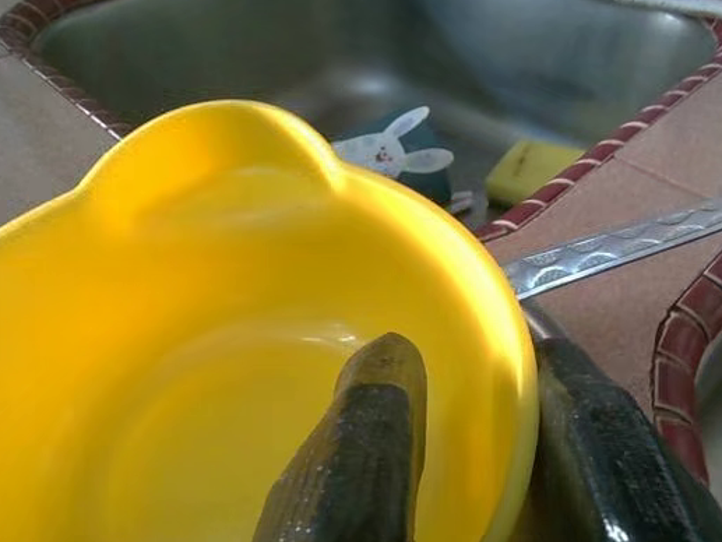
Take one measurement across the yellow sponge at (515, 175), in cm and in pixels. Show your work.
True size ~ 7.0 cm
Endpoints: (488, 197), (554, 144)
Size in the image = sqrt((554 - 488)**2 + (197 - 144)**2) = 85 px
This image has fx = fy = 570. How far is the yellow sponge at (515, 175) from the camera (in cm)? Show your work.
Depth = focal length * true size / size in the image = 570 * 7.0 / 85 = 46.9 cm
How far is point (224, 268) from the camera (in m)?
0.152
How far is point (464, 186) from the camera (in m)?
0.486
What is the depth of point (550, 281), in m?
0.194
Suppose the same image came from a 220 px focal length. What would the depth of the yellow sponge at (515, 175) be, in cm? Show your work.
Depth = focal length * true size / size in the image = 220 * 7.0 / 85 = 18.1 cm
